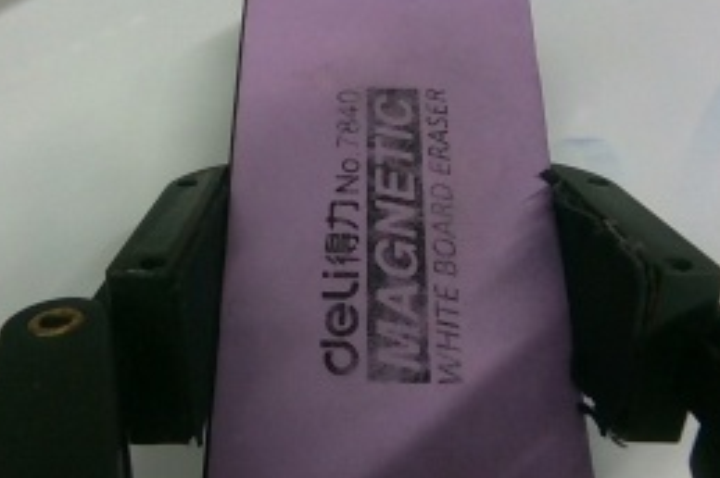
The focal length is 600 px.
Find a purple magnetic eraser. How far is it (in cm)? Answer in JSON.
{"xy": [398, 421], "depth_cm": 7.4}
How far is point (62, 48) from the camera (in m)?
0.139
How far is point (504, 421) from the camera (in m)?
0.075
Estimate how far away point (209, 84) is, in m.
0.134
